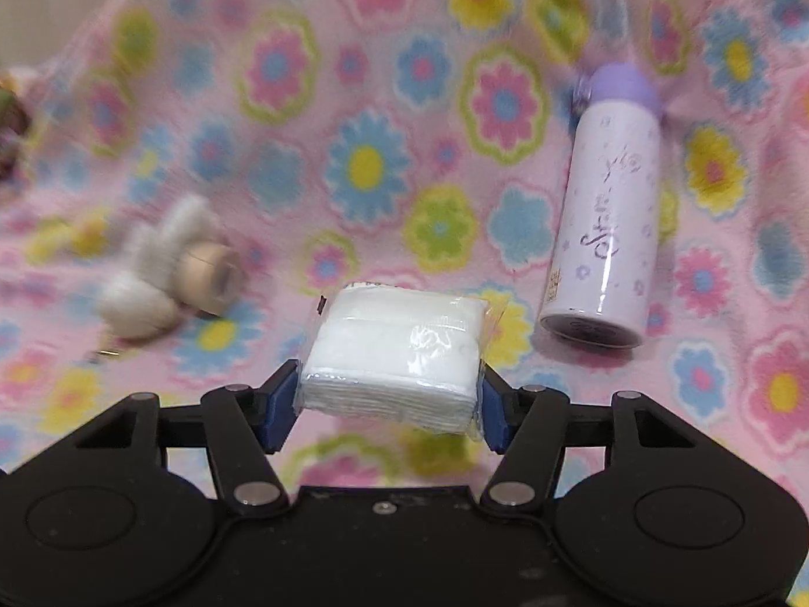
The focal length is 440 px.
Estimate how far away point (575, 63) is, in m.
0.277
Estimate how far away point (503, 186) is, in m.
0.287
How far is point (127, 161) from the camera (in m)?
0.335
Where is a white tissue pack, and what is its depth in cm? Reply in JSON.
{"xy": [394, 355], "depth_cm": 12.3}
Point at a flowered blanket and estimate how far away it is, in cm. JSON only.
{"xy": [364, 111], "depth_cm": 28.7}
